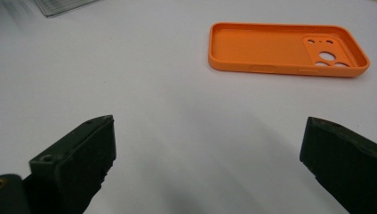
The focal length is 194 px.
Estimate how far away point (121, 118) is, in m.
0.165
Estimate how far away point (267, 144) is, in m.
0.146
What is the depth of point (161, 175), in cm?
13.4
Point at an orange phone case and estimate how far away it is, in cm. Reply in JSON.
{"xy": [287, 49], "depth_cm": 21.1}
